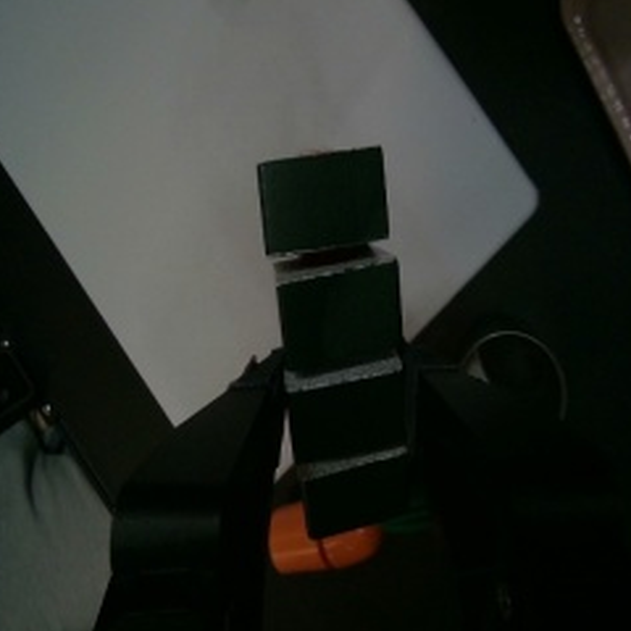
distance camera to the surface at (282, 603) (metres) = 0.326
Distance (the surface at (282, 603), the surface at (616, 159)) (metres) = 0.319
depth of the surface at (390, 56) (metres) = 0.235
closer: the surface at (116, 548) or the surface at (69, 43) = surface at (116, 548)
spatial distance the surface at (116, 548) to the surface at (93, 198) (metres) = 0.292
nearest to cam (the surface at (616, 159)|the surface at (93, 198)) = surface at (616, 159)
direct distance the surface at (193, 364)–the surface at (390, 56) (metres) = 0.207
